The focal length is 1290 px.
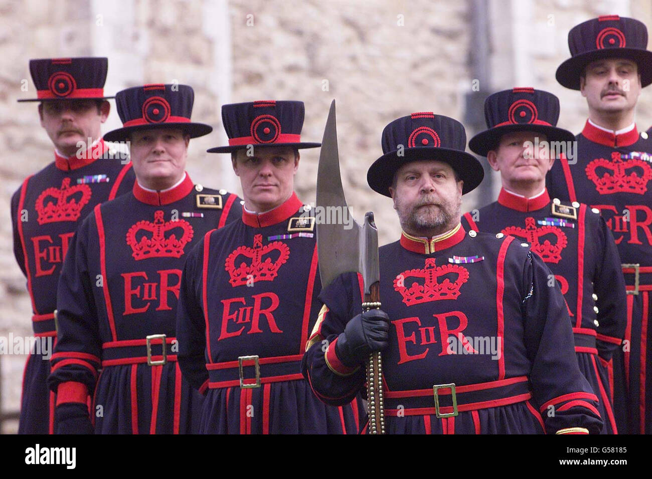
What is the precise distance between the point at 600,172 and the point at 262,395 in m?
2.30

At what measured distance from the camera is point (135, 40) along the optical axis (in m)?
9.64

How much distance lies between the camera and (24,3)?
9.65 m

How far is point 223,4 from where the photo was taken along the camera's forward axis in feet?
33.7

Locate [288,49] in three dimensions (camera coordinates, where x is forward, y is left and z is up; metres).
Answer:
(10.89, 0.32, 1.60)

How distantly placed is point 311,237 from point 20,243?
6.61 ft

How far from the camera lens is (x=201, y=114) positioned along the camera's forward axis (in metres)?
9.98

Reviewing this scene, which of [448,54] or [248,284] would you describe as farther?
[448,54]

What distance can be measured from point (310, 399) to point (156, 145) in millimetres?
1700

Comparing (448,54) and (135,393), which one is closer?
(135,393)

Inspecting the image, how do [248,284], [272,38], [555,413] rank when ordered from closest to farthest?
1. [555,413]
2. [248,284]
3. [272,38]

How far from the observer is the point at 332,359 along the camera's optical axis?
5.22 metres

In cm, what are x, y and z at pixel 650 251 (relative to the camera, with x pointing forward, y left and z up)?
(683, -171, -6)

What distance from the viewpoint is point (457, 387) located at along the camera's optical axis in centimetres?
518

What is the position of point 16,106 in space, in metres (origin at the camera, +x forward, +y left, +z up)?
(9.49, 2.27, 0.97)

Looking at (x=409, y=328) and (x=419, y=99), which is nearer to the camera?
(x=409, y=328)

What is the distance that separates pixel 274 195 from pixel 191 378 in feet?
3.28

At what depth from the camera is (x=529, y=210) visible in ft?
21.9

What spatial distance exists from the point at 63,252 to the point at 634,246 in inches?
123

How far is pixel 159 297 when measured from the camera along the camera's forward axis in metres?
6.63

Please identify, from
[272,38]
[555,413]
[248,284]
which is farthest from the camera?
[272,38]

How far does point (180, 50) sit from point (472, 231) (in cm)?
490

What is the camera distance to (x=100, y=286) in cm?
673
